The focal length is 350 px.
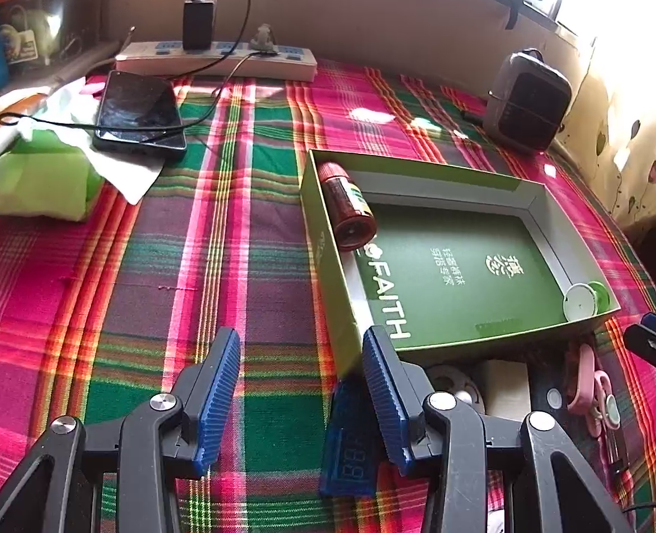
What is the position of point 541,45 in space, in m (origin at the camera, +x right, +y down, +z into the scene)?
(0.428, -0.414, 0.468)

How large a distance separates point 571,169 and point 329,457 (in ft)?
1.916

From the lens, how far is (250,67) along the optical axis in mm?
356

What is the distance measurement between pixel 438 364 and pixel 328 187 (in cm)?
12.1

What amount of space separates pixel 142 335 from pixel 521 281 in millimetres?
261

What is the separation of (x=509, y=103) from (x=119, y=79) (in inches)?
18.04

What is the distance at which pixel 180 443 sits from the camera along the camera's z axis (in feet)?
0.221

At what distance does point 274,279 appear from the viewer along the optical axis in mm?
192

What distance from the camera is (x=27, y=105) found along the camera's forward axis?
0.822 feet

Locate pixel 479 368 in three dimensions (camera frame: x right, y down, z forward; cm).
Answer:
(8.3, 5.6, 16.9)

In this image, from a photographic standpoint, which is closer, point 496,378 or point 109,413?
point 109,413

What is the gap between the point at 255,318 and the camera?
6.83 inches

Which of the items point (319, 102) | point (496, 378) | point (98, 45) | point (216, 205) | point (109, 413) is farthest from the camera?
point (98, 45)

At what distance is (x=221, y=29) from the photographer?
43.8 centimetres

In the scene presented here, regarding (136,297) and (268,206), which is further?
(268,206)

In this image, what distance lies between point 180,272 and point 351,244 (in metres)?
0.101

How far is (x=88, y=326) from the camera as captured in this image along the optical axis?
0.144m

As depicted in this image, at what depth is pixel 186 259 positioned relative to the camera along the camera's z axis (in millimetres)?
186

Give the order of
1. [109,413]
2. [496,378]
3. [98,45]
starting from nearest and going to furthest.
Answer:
1. [109,413]
2. [496,378]
3. [98,45]

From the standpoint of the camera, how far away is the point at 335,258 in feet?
0.541

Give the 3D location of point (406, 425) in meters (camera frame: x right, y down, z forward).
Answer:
(0.019, 0.038, 0.075)

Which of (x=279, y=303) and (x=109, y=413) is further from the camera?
(x=279, y=303)

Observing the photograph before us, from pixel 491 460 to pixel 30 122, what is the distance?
264 millimetres
